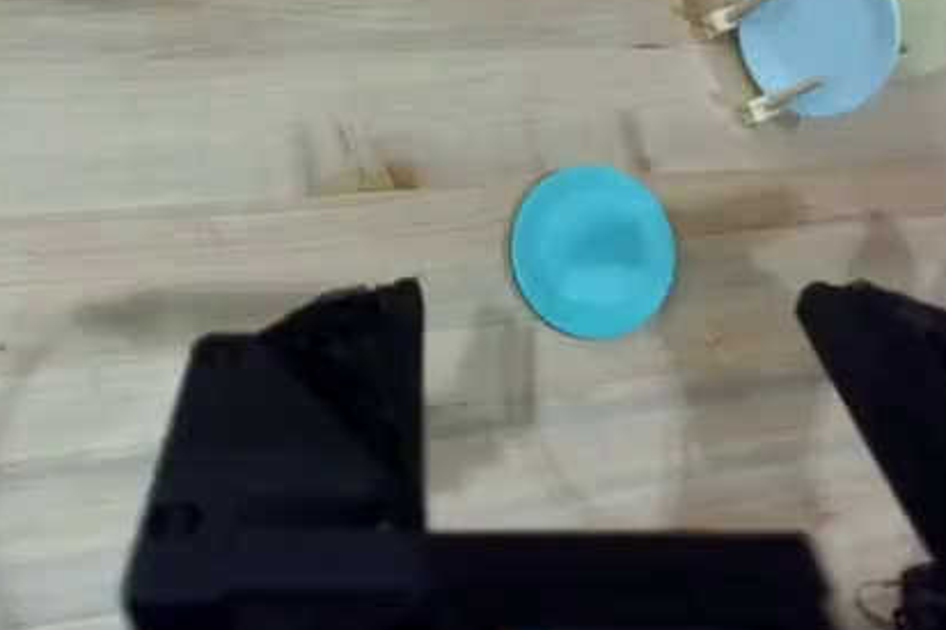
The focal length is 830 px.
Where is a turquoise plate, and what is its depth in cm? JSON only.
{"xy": [589, 250], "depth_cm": 32.7}
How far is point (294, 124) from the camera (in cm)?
31.3
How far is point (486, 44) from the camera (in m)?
0.334
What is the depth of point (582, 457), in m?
0.316
